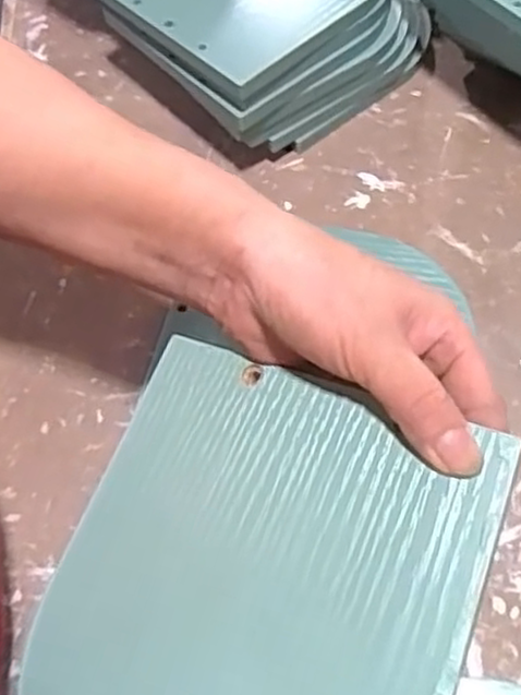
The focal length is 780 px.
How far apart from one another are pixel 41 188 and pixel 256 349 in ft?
0.347

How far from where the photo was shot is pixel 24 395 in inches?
17.73

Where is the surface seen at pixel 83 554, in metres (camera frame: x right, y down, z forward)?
(-0.062, 0.073, 0.294)

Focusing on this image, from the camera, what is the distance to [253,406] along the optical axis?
0.307 metres

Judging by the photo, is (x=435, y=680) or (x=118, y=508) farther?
(x=118, y=508)

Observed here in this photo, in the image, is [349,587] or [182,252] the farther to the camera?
[182,252]

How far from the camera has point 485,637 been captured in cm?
36.9

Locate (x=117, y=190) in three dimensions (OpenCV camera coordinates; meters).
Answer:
(-0.055, -0.061, 0.301)

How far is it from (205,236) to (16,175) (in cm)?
8.1

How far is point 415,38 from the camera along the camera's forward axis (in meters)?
0.546

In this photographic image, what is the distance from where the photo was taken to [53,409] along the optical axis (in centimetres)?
44.4

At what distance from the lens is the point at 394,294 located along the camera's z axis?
0.275 metres

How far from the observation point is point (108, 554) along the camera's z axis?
292 millimetres

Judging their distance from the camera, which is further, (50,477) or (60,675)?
(50,477)

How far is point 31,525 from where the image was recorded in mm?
413

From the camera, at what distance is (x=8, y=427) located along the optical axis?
442 millimetres

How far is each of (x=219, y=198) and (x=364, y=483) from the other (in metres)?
0.116

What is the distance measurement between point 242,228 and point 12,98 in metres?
0.108

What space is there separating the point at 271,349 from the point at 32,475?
0.612 feet

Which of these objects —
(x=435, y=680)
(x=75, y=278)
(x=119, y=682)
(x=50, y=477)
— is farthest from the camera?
(x=75, y=278)

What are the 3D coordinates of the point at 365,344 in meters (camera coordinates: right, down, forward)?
(0.036, -0.001, 0.269)

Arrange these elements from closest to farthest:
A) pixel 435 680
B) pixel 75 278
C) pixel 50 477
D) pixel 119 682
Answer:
pixel 435 680 → pixel 119 682 → pixel 50 477 → pixel 75 278
